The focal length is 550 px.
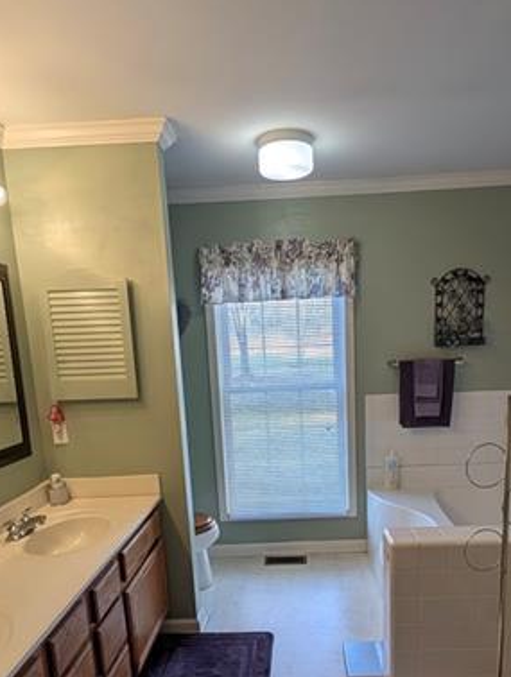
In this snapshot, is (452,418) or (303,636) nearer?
(303,636)

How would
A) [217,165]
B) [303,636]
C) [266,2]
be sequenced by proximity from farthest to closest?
[217,165] > [303,636] > [266,2]

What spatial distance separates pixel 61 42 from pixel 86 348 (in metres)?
1.21

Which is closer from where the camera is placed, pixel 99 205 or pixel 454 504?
pixel 99 205

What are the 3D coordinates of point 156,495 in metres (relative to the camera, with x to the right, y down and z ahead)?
(-0.50, 0.82, 2.69)

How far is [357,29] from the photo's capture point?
197cm

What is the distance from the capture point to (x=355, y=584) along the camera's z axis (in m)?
3.18

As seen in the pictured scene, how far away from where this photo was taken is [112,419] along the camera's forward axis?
2.74 meters

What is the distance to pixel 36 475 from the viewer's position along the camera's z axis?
264 cm

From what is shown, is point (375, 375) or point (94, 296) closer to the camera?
point (94, 296)

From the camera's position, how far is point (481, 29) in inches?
78.3

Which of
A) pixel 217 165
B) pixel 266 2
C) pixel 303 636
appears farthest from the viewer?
pixel 217 165

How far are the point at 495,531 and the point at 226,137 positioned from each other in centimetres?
218

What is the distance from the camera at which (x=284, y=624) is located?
2774 mm

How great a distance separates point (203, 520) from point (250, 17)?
2453 millimetres

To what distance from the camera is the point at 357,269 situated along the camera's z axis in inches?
145

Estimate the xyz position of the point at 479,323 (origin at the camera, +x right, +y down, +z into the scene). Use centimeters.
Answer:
(148, -6, 360)

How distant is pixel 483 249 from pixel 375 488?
5.60 ft

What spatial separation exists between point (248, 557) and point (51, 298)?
2205 millimetres

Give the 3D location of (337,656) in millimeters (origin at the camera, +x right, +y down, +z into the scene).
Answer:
(410, 1588, 2429)

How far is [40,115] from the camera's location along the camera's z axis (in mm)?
2600

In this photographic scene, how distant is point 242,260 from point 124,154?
1166 mm

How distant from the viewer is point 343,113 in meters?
2.63
